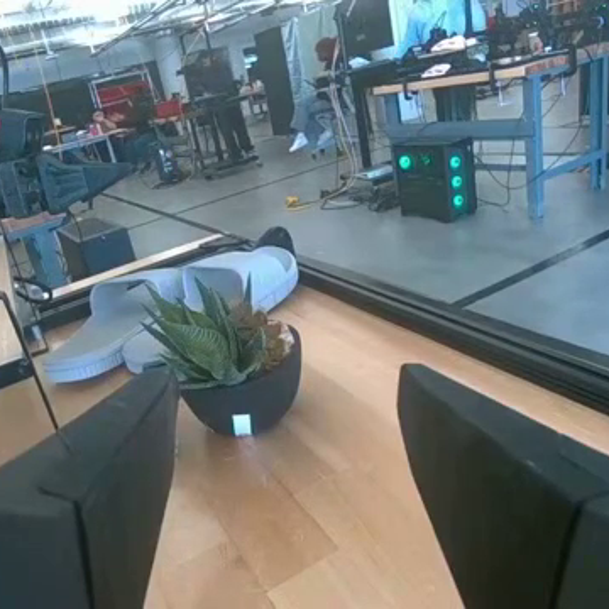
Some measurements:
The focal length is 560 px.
Relative to the jaws, the side-to-side position of the small potted plant at (232, 356) is 2cm left.
Ignoring sideways offset, the small potted plant at (232, 356) is ahead of the fingertips along the tool axis by 25cm.
